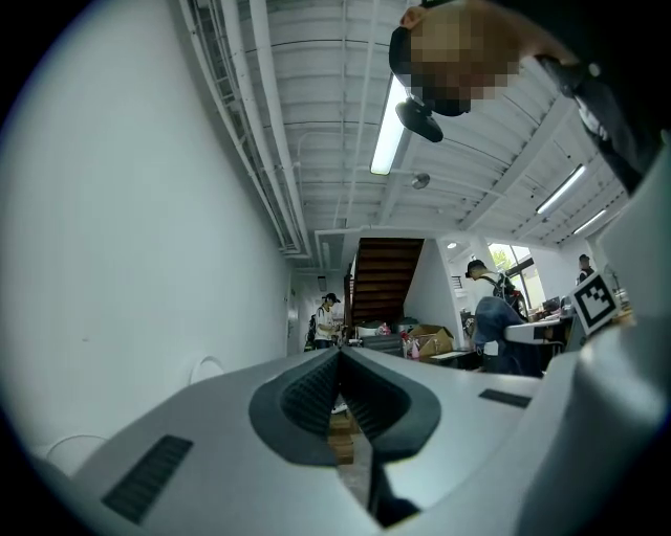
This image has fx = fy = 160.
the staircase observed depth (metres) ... 3.12
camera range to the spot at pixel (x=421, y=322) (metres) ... 2.78
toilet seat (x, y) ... Not in this picture
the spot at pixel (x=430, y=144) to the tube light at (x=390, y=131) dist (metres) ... 0.70
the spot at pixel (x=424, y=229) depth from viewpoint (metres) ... 2.27
